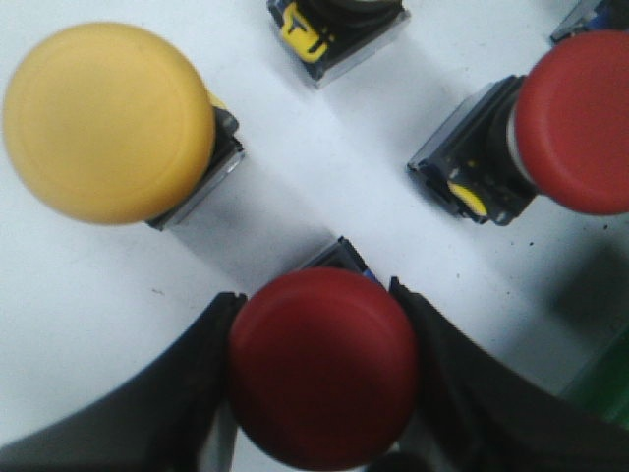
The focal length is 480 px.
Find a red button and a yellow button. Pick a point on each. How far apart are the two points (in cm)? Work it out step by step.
Red button: at (573, 102), depth ≈ 9.9 cm
Yellow button: at (110, 132), depth ≈ 8.9 cm
Difference across the image ≈ 9.0 cm
Depth difference = 9.9 - 8.9 = 1.0 cm
Straight-line distance = sqrt(difference across the image^2 + depth difference^2) = sqrt(9.0^2 + 1.0^2) = 9.1 cm
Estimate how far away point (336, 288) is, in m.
0.10
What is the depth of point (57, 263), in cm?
16.1
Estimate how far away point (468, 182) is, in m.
0.13
